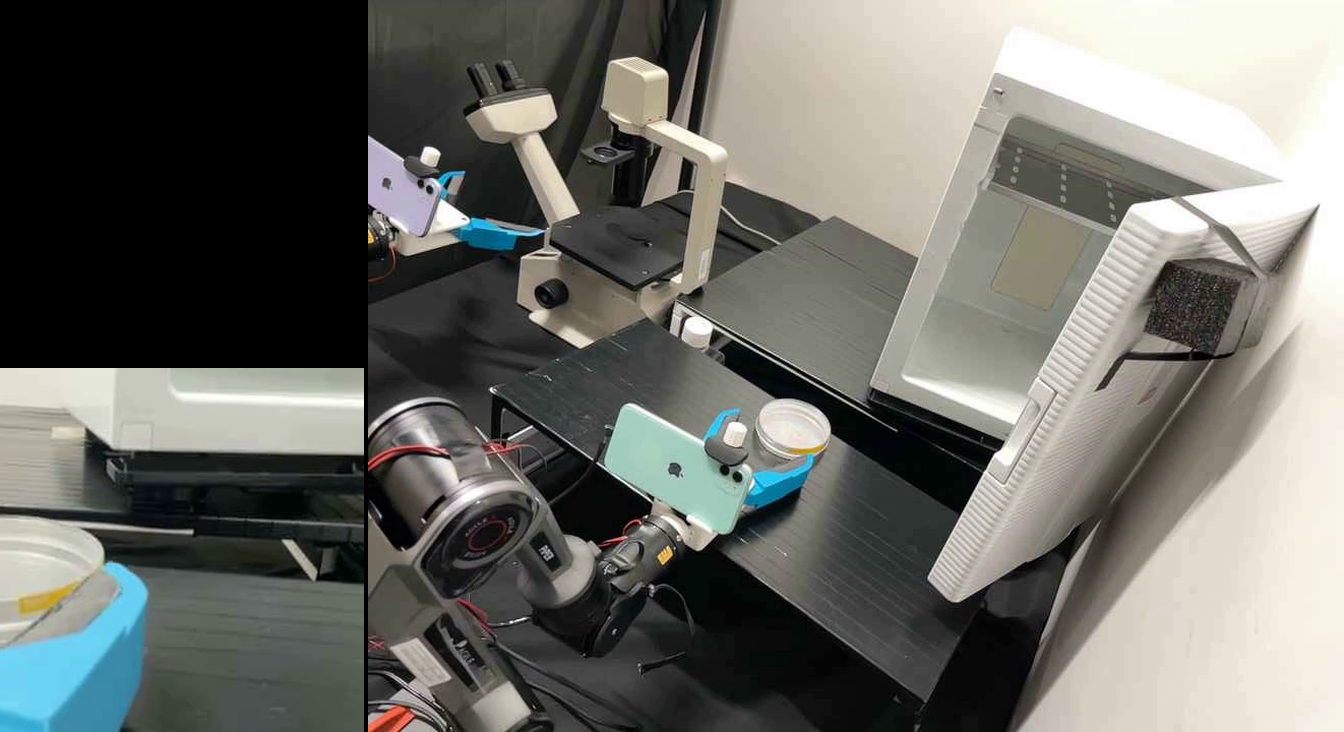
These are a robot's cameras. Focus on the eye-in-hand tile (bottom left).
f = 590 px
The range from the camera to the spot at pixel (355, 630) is 23.5 centimetres.
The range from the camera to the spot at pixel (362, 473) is 39.7 centimetres.
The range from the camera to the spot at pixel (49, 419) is 77.0 centimetres.
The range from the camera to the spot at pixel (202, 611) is 23.5 centimetres.
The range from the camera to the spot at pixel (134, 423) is 35.2 centimetres.
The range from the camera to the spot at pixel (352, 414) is 38.7 centimetres.
